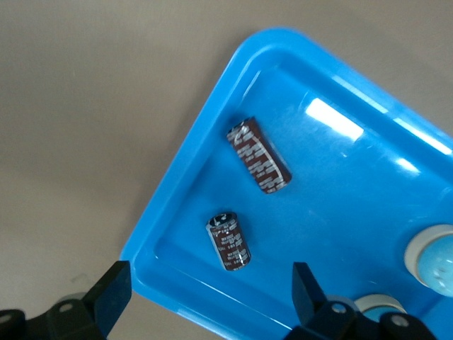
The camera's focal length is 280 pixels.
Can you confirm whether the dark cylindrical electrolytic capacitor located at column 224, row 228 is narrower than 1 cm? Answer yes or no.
no
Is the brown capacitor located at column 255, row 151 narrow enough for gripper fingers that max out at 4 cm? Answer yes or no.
yes
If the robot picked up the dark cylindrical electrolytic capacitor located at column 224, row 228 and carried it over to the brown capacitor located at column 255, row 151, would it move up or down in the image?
up
